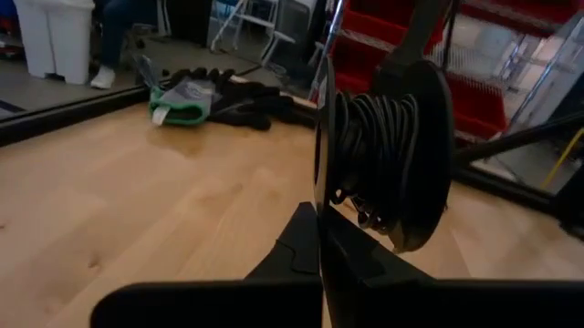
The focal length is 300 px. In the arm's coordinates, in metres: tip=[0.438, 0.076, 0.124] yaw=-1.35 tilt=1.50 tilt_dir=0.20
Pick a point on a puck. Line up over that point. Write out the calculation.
Puck: pixel (383, 156)
Spot straight below the gripper: (321, 217)
Gap right in the picture ~ 0.011 m
Gap up in the picture ~ -0.001 m
Picture right, in the arm's axes = (cos(yaw), sin(yaw)) = (cos(-1.35), sin(-1.35)) = (0.219, -0.976)
Picture up, in the arm's axes = (-sin(yaw), cos(yaw)) = (0.976, 0.219)
Move = gap right * picture right + gap up * picture up = 0.011 * (0.219, -0.976) + (-0.001) * (0.976, 0.219) = (0.001, -0.011) m
Target = tip + move = (0.438, 0.076) + (0.001, -0.011) = (0.439, 0.065) m
Distance to move = sqrt(0.001**2 + (-0.011)**2) = 0.011 m
Lined up already (within 0.02 m)? 0.011 < 0.02, so yes
